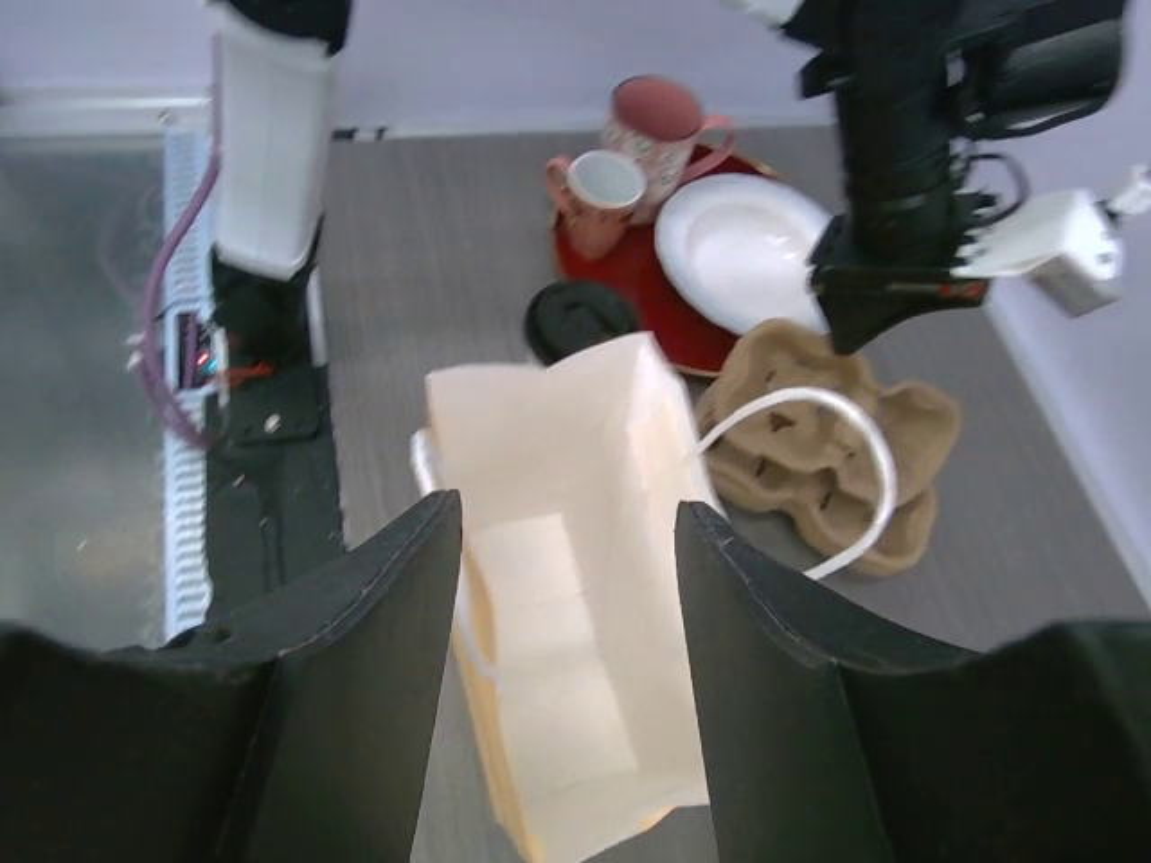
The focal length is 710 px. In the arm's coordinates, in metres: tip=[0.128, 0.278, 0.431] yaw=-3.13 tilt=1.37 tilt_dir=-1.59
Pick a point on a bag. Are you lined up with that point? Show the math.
Bag: pixel (549, 648)
Going straight down, the gripper lands at: (471, 723)
Offset right in the image ≈ 0.055 m
Offset up in the image ≈ 0.056 m
Image right, in the arm's axes = (cos(yaw), sin(yaw)) = (cos(-3.13), sin(-3.13)) = (-1.000, -0.012)
Image up, in the arm's axes = (-sin(yaw), cos(yaw)) = (0.012, -1.000)
Move = offset right * image right + offset up * image up = 0.055 * (-1.000, -0.012) + 0.056 * (0.012, -1.000) = (-0.054, -0.057) m
New position = tip + move = (0.128, 0.278) + (-0.054, -0.057) = (0.074, 0.221) m
Length of the move = sqrt((-0.054)^2 + (-0.057)^2) = 0.079 m
Lined up (within 0.02 m)? 0.079 >= 0.02, so no
